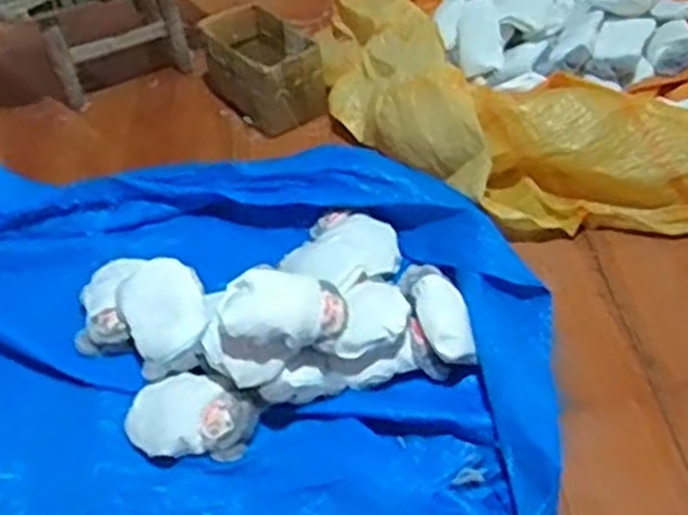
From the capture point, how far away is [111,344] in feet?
4.109

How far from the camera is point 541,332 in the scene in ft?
3.813

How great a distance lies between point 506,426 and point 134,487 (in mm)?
499

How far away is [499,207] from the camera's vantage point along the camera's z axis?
134.8cm

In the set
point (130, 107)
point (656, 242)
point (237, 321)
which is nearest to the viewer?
point (237, 321)

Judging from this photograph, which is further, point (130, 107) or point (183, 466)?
point (130, 107)

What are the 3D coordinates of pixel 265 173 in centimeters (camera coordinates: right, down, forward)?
(-13.1, -14.3, 140.5)

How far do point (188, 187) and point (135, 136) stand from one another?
29.1cm

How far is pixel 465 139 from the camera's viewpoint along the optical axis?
1364 millimetres

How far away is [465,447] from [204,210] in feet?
2.010

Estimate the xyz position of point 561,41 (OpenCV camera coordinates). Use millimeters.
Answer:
(433, -431, 1574)

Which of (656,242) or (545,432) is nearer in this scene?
(545,432)

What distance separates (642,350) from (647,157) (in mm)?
326

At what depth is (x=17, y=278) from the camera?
4.492 feet

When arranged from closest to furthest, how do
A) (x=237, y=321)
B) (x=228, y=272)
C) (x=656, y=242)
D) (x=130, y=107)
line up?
(x=237, y=321) < (x=656, y=242) < (x=228, y=272) < (x=130, y=107)

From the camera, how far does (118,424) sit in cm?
118.8

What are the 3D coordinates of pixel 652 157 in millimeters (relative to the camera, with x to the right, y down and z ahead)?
(506, -163, 1291)

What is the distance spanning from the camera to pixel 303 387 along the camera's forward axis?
1.145m

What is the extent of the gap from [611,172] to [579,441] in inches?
18.10

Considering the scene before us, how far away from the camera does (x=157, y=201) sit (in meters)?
1.425

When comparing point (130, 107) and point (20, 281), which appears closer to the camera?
point (20, 281)

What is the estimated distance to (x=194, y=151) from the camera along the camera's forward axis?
1638 millimetres

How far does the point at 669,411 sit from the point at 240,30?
1106mm
